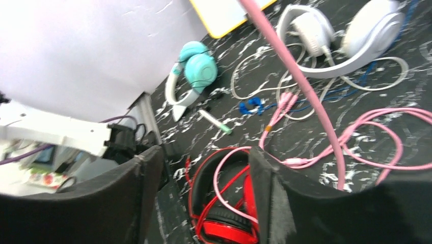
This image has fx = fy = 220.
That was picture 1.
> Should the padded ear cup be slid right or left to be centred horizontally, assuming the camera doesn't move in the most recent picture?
left
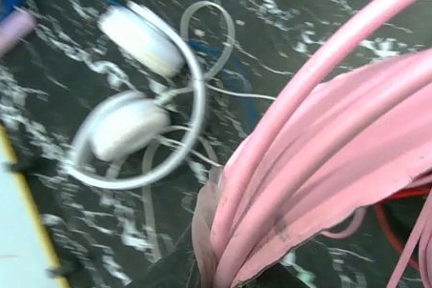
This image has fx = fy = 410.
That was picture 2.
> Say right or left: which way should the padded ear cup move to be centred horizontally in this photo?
right
